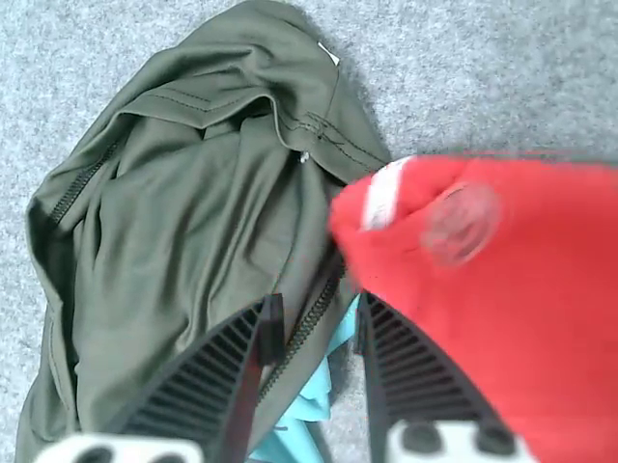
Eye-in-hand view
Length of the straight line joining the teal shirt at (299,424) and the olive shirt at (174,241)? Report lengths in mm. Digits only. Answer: 107
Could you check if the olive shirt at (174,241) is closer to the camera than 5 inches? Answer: No.
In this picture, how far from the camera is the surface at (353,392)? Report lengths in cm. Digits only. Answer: 22.1
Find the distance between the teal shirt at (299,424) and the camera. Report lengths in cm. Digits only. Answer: 21.3
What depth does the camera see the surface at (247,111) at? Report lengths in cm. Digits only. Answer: 21.0
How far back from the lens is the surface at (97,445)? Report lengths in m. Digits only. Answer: 0.072
